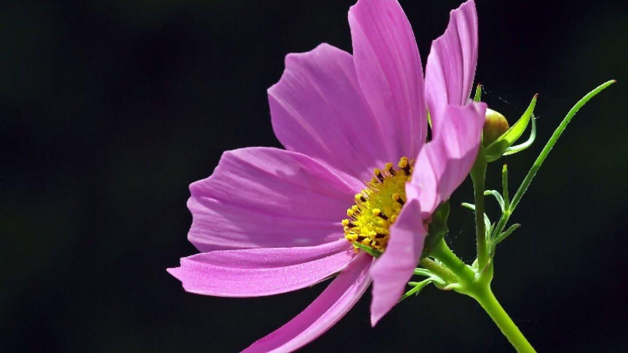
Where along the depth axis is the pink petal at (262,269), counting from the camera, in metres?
around 0.170 m
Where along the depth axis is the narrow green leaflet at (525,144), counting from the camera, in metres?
around 0.152 m
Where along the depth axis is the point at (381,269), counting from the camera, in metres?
around 0.122 m
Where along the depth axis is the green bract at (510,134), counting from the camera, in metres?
around 0.151 m
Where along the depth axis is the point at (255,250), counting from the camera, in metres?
around 0.173 m
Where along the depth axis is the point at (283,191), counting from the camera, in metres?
around 0.179 m
